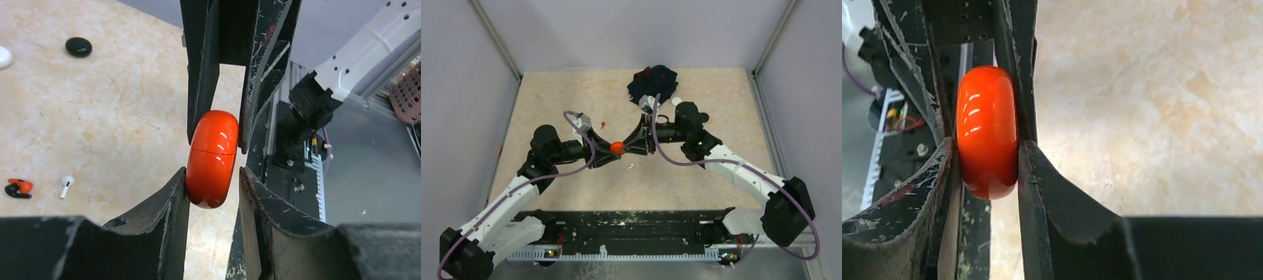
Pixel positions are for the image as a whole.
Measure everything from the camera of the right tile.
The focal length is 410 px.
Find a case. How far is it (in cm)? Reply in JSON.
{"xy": [986, 130], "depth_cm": 13.0}
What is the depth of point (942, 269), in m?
0.088
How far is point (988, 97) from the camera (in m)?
0.136
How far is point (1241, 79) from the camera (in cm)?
42.8
